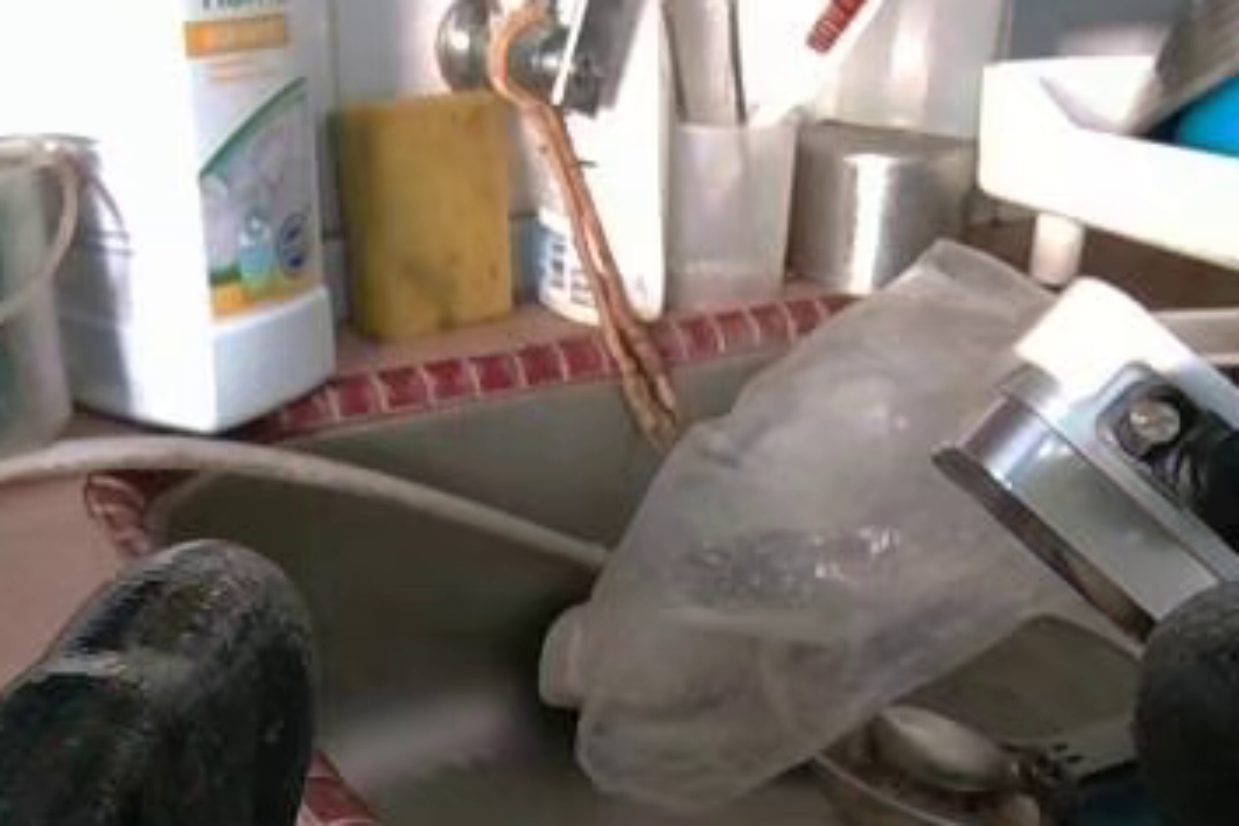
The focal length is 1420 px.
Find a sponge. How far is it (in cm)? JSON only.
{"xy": [421, 159], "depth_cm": 53.3}
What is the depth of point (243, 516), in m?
0.465
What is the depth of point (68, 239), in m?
0.409
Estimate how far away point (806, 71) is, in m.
0.615
